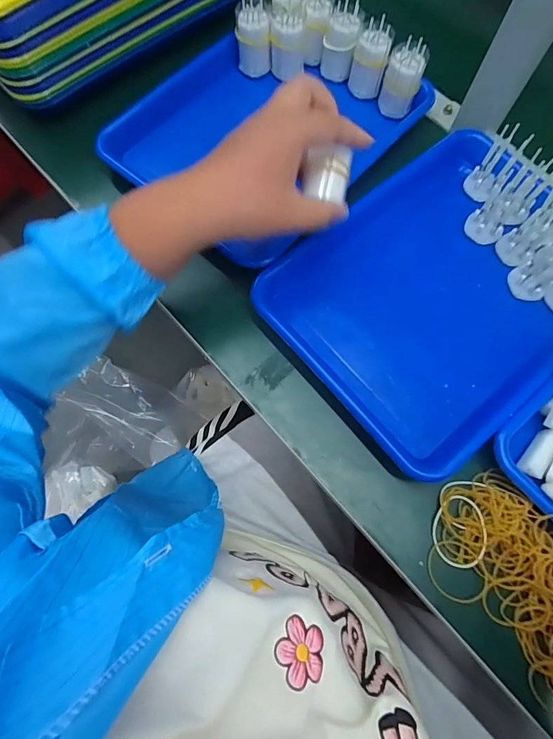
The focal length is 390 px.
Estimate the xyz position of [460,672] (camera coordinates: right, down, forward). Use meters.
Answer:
(0.206, 0.338, 0.435)

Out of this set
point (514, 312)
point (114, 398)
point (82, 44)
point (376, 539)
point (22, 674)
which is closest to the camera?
point (22, 674)

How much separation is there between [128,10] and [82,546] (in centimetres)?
56.2

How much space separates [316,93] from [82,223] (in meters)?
0.207

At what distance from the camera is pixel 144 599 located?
18.4 centimetres

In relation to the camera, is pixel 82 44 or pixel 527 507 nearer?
pixel 527 507

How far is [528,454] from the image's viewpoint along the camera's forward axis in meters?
0.344

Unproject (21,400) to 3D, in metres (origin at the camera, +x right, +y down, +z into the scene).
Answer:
(-0.199, 0.024, 0.308)

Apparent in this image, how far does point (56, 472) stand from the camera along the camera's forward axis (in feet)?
2.437

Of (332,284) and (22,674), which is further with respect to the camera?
(332,284)

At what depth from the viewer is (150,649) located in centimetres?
17.2

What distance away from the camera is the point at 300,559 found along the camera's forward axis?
420 millimetres

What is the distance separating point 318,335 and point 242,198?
0.154 m

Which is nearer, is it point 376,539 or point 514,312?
point 376,539

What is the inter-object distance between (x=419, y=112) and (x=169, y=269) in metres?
0.366

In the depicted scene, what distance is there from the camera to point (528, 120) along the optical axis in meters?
1.191

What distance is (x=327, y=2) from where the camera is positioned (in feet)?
1.426

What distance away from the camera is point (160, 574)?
201 millimetres

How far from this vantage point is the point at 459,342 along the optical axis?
397 millimetres

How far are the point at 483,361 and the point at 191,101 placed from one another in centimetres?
44.6

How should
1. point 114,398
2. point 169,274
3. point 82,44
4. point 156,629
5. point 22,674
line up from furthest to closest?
1. point 114,398
2. point 82,44
3. point 169,274
4. point 156,629
5. point 22,674

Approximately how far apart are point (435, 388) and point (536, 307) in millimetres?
140

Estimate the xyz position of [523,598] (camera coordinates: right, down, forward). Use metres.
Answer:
(0.202, 0.187, 0.319)
